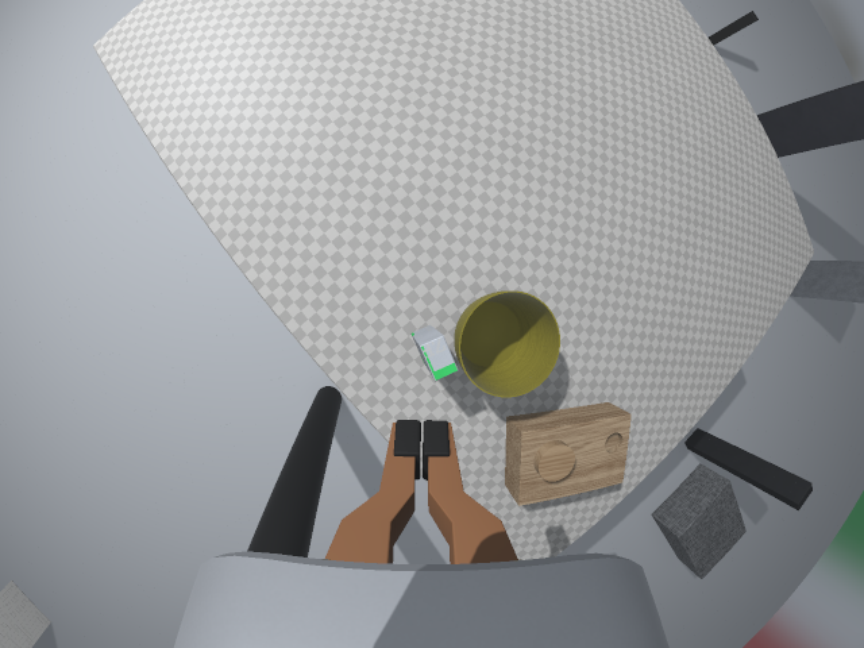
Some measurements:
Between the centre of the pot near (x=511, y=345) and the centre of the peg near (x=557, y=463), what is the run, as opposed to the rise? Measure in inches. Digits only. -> 6.0
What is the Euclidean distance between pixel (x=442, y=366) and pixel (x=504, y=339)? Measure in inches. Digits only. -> 4.7
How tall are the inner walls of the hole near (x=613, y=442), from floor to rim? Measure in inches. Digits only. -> 0.4
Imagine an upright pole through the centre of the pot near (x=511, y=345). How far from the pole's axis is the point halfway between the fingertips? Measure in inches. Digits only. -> 4.5
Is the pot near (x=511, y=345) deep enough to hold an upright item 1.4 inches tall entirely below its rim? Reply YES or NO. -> YES
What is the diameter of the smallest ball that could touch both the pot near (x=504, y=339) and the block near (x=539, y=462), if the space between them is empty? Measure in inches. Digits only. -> 2.1
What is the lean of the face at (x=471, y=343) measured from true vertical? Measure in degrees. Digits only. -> 90
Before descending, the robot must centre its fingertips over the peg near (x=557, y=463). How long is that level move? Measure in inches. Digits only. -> 9.2
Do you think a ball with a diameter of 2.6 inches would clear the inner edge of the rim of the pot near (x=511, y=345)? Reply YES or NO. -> YES
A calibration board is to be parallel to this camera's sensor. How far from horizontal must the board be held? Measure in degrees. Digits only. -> 11
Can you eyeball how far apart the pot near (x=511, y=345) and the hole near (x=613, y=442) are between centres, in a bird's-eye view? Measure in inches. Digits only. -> 7.7
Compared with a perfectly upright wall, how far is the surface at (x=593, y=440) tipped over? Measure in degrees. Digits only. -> 90
